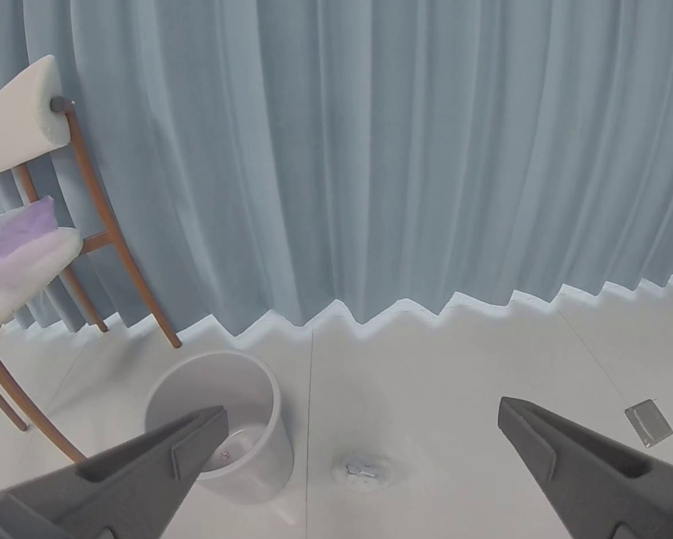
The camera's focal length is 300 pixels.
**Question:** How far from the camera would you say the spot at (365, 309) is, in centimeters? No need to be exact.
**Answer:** It's 79 cm away.

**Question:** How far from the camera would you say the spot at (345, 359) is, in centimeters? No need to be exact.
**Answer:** It's 73 cm away.

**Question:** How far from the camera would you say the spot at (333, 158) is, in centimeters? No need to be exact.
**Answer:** It's 62 cm away.

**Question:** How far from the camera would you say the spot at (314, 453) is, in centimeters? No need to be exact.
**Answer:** It's 54 cm away.

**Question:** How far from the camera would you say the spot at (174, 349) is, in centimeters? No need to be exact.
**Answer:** It's 81 cm away.

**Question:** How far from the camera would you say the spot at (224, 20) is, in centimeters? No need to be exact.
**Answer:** It's 44 cm away.

